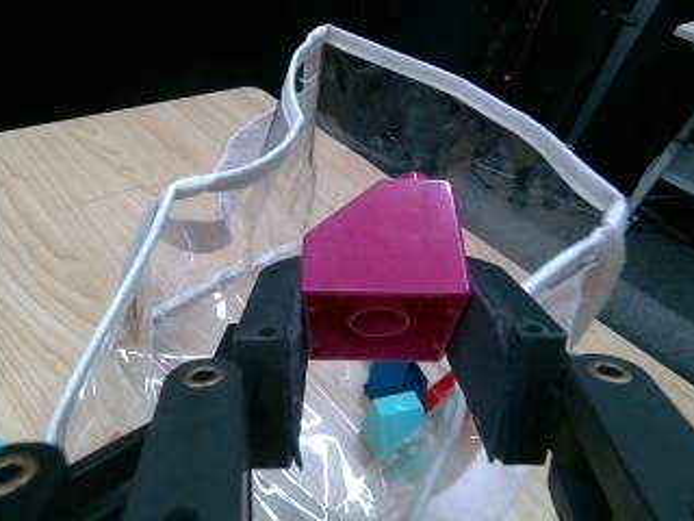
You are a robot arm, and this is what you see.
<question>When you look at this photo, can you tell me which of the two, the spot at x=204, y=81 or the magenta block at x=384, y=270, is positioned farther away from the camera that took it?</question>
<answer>spot at x=204, y=81</answer>
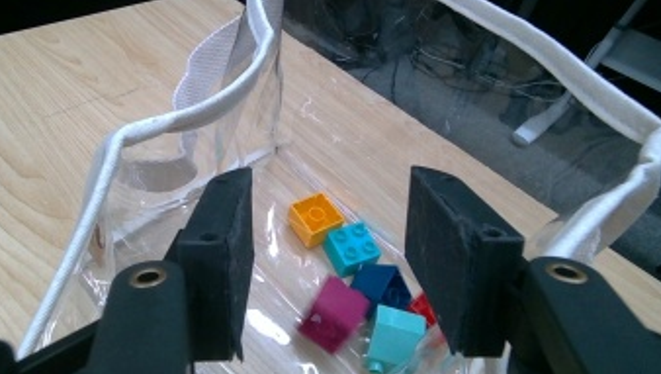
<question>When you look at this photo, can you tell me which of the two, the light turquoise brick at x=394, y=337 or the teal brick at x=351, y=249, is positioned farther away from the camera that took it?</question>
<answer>teal brick</answer>
